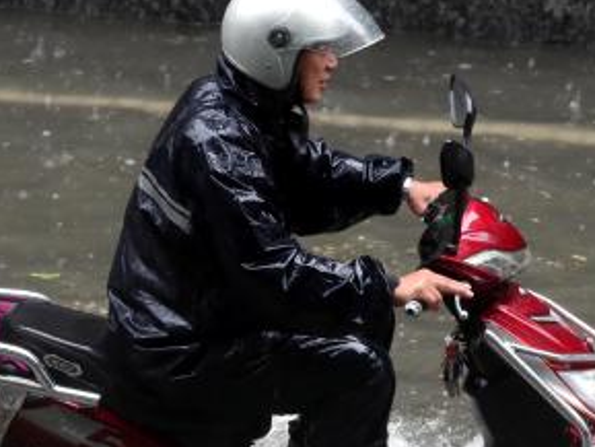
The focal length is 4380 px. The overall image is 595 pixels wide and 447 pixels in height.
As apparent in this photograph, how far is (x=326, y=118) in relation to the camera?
64.5 feet

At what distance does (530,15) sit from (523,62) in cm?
74

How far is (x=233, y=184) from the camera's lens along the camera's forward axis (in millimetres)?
9939

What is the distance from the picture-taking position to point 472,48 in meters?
22.4

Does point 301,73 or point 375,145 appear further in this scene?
point 375,145

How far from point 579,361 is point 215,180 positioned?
3.73 ft

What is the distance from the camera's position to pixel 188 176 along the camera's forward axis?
10054mm

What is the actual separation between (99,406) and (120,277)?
31 centimetres

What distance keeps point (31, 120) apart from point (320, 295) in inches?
381

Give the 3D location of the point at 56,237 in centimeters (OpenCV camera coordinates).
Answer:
(-90, 5, 1631)

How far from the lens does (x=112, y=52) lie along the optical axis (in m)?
22.1

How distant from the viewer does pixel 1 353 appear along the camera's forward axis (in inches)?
404

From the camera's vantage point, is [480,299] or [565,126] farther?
[565,126]

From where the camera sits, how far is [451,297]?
1014 centimetres

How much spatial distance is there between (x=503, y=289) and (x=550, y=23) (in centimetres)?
1200

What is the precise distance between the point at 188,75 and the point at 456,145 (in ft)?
37.5

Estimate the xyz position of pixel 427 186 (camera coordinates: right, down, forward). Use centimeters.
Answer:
(32, -9, 1092)

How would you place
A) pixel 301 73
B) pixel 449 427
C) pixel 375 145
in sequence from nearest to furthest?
pixel 301 73 < pixel 449 427 < pixel 375 145

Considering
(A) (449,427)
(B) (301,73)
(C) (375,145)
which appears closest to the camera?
(B) (301,73)

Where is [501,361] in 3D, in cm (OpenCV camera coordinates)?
(49, 33, 1054)

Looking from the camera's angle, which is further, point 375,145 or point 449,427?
point 375,145

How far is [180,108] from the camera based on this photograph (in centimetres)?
1023

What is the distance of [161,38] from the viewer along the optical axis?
22690 millimetres
